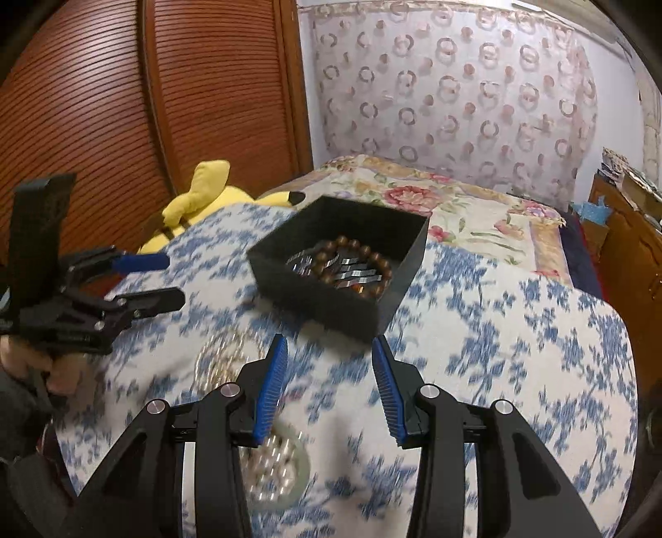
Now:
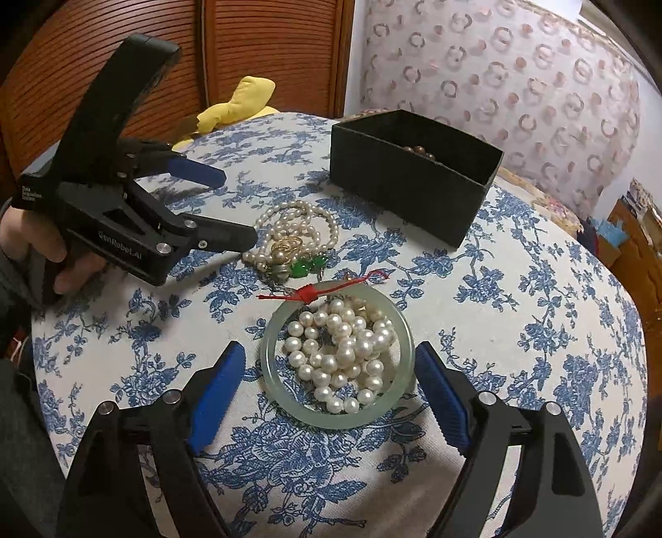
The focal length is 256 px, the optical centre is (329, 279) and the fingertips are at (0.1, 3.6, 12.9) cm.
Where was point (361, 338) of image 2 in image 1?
[272, 450]
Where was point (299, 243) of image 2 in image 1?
[233, 370]
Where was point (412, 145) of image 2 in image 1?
[334, 237]
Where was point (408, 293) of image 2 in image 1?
[320, 406]
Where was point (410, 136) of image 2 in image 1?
[339, 222]
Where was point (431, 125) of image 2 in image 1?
[357, 206]
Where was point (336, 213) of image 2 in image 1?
[264, 333]
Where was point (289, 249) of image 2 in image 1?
[223, 379]
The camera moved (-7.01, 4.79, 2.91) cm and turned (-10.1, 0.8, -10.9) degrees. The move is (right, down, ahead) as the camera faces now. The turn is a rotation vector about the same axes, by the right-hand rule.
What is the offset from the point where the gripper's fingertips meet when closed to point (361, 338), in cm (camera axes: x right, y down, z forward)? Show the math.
Match in image 1: (272, 450)
Lens distortion: too large to triangulate
Depth by eye ≈ 10.5 cm
Right of the camera = (x - centre x) × depth / focal length = (361 - 329) × 10.5 / 256 = 1.3 cm
Down from the camera = (y - centre y) × depth / focal length = (338 - 279) × 10.5 / 256 = 2.4 cm
Offset = (right, down, depth) - fingertips = (1.3, 2.4, 10.5) - (0.1, 3.6, 12.9) = (1.2, -1.2, -2.4) cm
Would the fingertips close on that exact spot? maybe
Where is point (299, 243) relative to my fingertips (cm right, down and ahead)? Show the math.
Match in image 1: (233, 370)
Lens distortion: too large to triangulate
Depth by eye ≈ 16.0 cm
Right of the camera = (x - centre x) × depth / focal length = (299 - 329) × 16.0 / 256 = -1.9 cm
Down from the camera = (y - centre y) × depth / focal length = (243 - 279) × 16.0 / 256 = -2.2 cm
Offset = (right, down, depth) - fingertips = (-1.9, -2.2, 16.0) - (0.1, 3.6, 12.9) = (-2.0, -5.8, 3.1) cm
Would the fingertips close on that exact spot? no
